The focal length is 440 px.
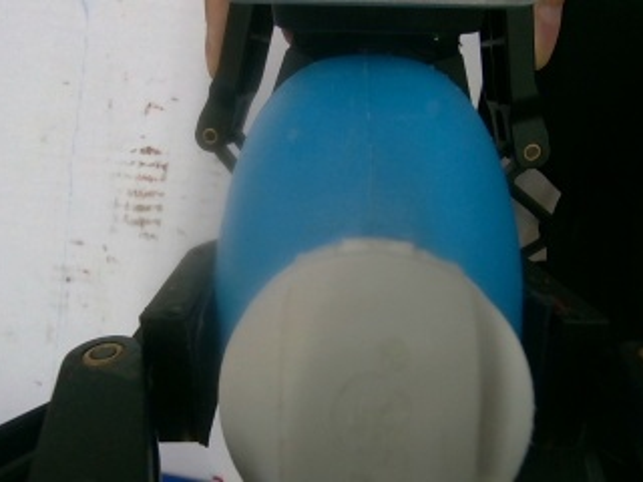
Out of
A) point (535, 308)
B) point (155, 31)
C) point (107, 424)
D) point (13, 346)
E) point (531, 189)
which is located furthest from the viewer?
point (531, 189)

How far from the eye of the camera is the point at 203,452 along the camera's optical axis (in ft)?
1.17

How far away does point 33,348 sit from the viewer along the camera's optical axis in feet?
1.16

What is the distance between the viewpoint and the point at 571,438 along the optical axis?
0.254ft

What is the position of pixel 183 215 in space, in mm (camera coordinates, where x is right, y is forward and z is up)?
(-108, 339, 20)

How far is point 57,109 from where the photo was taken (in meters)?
0.33

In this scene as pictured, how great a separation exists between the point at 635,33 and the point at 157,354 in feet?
1.58

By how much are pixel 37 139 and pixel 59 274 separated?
10.9 cm

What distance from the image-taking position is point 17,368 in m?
0.36

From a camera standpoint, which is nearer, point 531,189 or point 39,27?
point 39,27

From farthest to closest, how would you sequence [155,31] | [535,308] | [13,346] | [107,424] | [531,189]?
[531,189] → [13,346] → [155,31] → [535,308] → [107,424]

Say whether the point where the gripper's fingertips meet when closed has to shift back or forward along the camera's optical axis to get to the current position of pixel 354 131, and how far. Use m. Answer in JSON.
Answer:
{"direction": "back", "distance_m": 0.041}

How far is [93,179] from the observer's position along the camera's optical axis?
338 mm

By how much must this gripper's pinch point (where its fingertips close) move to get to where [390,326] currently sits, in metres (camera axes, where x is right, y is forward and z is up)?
(0.004, -0.055, -0.004)

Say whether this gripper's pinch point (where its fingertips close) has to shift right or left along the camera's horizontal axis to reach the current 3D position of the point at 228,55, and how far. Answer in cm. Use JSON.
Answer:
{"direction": "left", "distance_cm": 3.3}

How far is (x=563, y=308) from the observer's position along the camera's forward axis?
7.8 cm

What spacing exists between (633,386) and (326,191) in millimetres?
53

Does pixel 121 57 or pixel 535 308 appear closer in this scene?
pixel 535 308

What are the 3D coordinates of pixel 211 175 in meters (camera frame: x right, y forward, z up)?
(-0.085, 0.335, 0.051)

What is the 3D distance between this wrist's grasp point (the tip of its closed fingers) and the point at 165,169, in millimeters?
263

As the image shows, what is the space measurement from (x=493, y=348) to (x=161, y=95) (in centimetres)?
33.2

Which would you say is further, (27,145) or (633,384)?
(27,145)

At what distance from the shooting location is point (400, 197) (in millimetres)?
68

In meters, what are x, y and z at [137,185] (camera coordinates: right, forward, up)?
(-0.145, 0.337, 0.044)

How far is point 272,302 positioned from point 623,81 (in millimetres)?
454

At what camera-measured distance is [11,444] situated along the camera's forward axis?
0.207 feet
